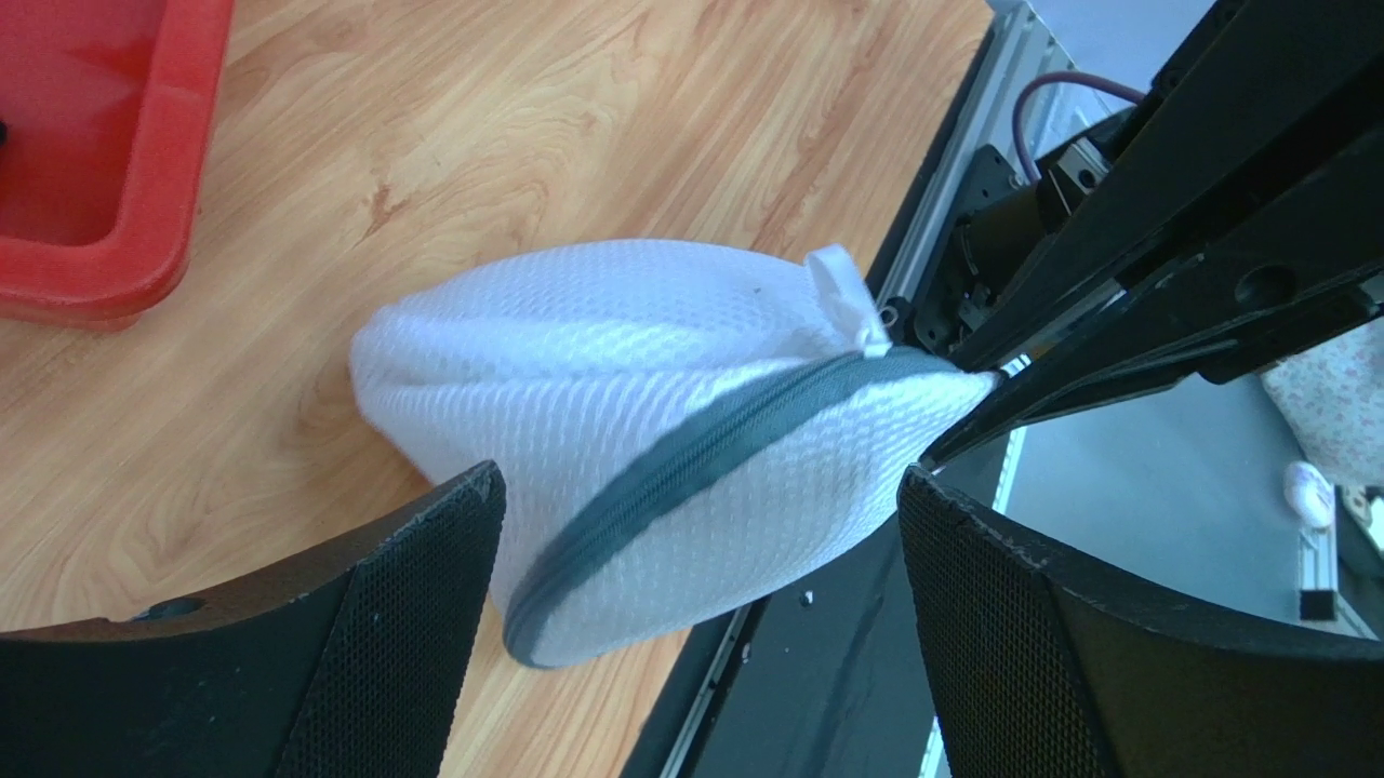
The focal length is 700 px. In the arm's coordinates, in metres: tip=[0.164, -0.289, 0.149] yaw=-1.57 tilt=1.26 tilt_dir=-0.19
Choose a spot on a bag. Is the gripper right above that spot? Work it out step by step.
Bag: pixel (684, 392)
Going straight down, the gripper lands at: (698, 484)
Gap right in the image: about -0.007 m
Gap up in the image: about 0.018 m
Image right, in the arm's axes = (cos(yaw), sin(yaw)) = (cos(-1.57), sin(-1.57)) = (0.001, -1.000)
Image up, in the arm's axes = (-sin(yaw), cos(yaw)) = (1.000, 0.001)
Move = gap right * image right + gap up * image up = -0.007 * (0.001, -1.000) + 0.018 * (1.000, 0.001) = (0.018, 0.007) m
Target = tip + move = (0.164, -0.289) + (0.018, 0.007) = (0.182, -0.282) m
Length of the move = sqrt(0.018^2 + 0.007^2) = 0.019 m
Lined up (within 0.02 m)? 0.019 < 0.02, so yes
